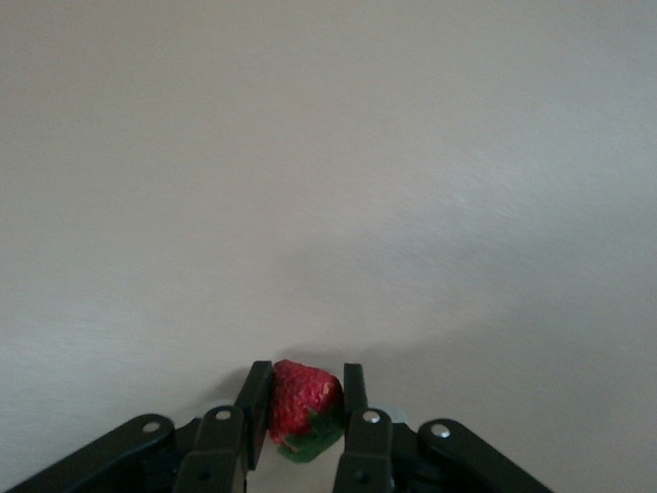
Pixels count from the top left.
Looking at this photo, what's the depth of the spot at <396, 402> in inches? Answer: I'd say 7.0 inches.
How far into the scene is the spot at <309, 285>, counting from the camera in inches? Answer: Approximately 7.2 inches.
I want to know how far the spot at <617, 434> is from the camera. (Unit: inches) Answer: It's 7.5 inches away.
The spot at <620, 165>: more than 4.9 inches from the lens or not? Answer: yes
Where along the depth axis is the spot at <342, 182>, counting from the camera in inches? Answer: Around 7.6 inches.
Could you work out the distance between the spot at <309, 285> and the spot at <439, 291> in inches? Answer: approx 2.5 inches
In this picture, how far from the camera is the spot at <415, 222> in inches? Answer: Approximately 7.6 inches.
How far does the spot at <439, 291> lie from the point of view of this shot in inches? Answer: Looks like 7.5 inches.
